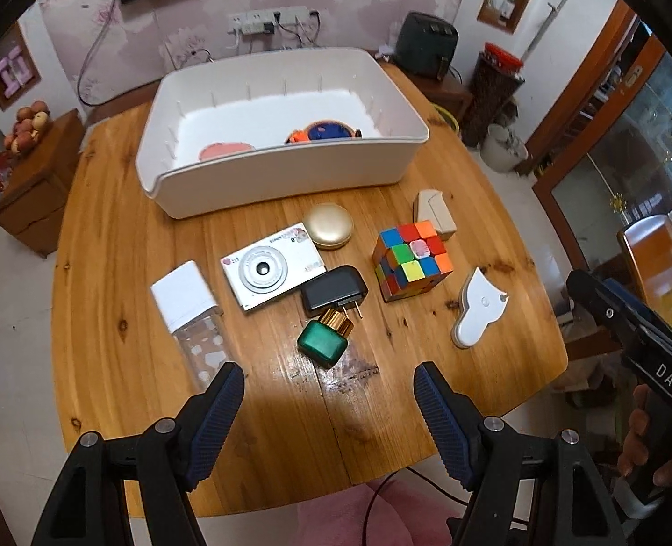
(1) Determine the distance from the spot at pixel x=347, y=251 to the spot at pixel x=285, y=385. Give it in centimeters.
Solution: Somewhere around 15.3 cm.
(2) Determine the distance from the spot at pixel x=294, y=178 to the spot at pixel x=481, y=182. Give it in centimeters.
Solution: Somewhere around 28.4 cm.
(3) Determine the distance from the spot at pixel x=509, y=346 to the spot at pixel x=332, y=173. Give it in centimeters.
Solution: Somewhere around 28.4 cm.
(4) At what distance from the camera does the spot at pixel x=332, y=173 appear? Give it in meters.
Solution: The spot at pixel x=332, y=173 sits about 0.305 m away.
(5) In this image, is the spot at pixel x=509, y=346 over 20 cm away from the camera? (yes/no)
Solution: yes
